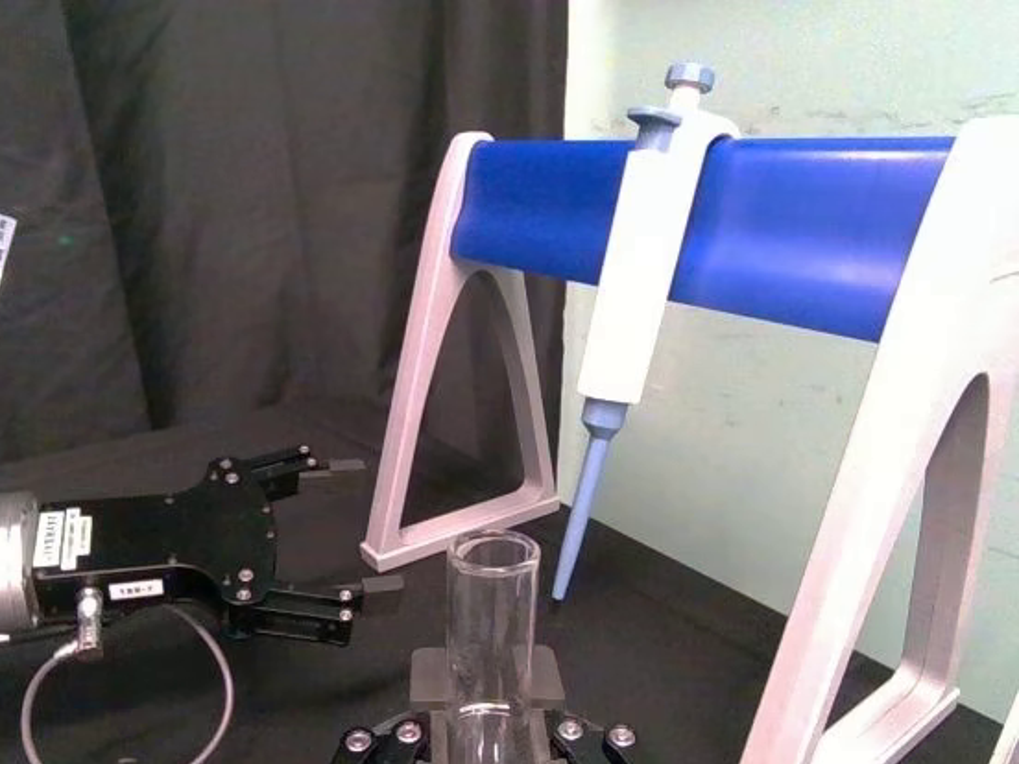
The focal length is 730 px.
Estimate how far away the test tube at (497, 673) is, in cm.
14.8
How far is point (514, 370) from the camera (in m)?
0.525
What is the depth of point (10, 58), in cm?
55.0
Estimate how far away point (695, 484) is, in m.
0.874
